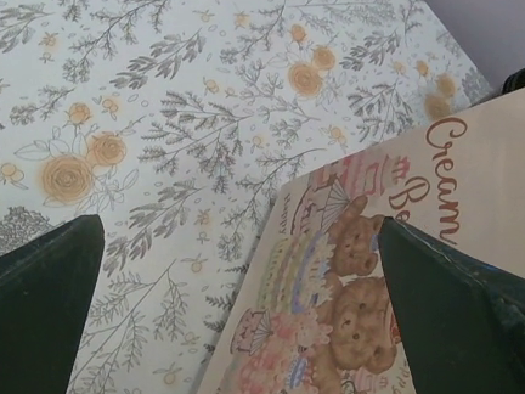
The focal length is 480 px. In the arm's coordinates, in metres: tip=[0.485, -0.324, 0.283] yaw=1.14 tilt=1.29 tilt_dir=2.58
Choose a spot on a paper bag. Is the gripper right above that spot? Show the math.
Paper bag: at (308, 376)
Where the gripper would land: (111, 308)
Offset right in the picture ≈ 0.100 m
Offset up in the picture ≈ -0.047 m
Picture right, in the arm's axes = (cos(yaw), sin(yaw)) = (cos(1.14), sin(1.14)) = (0.418, 0.909)
Picture up, in the arm's axes = (-sin(yaw), cos(yaw)) = (-0.909, 0.418)
Move = offset right * picture right + offset up * picture up = 0.100 * (0.418, 0.909) + (-0.047) * (-0.909, 0.418) = (0.085, 0.071) m
Target = tip + move = (0.485, -0.324) + (0.085, 0.071) = (0.570, -0.253) m
Distance to move = sqrt(0.085^2 + 0.071^2) = 0.111 m
Lined up (within 0.02 m)? 0.111 >= 0.02, so no
